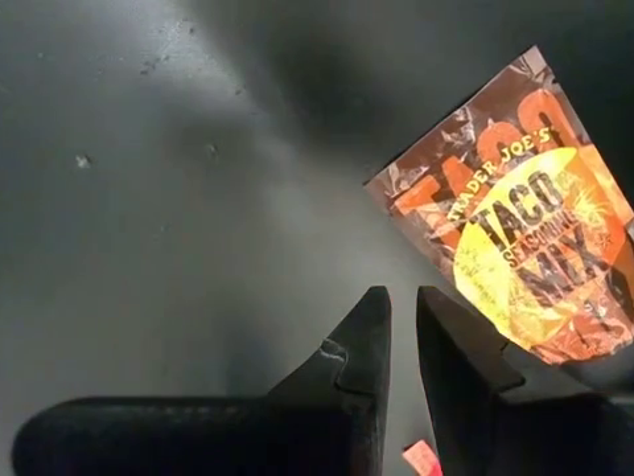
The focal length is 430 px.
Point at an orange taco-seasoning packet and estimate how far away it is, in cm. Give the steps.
Pixel: (499, 196)
Endpoints: (463, 292), (608, 172)
Apparent size = √((608 - 463)² + (292 - 172)²) = 188 px
Actual size ≈ 8.1 cm
Depth = focal length × actual size / apparent size = 430 × 8.1 / 188 = 18.5 cm
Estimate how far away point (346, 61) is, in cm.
15.8
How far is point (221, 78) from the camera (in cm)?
15.6
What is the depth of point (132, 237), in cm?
17.6
